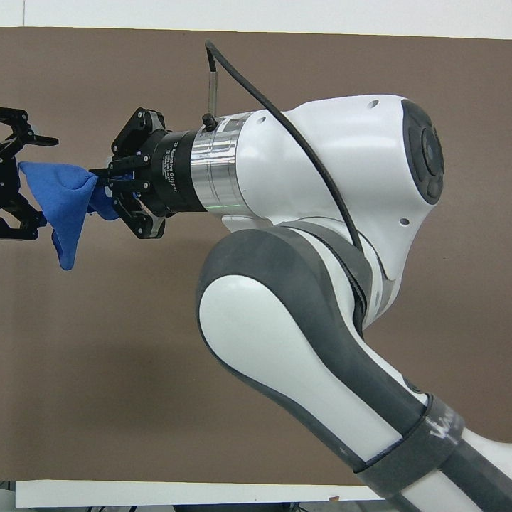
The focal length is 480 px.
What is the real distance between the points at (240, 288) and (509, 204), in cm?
76.2
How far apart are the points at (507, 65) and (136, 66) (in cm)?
67.6
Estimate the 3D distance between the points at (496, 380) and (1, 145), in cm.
84.3
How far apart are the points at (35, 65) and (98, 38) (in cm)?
12.5
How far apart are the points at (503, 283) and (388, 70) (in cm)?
43.2
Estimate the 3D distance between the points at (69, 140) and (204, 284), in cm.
67.7
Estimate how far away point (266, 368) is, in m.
0.29
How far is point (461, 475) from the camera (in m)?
0.25
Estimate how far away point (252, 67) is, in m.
0.89
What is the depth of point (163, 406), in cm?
83.0
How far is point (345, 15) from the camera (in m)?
0.89
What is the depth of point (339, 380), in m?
0.27
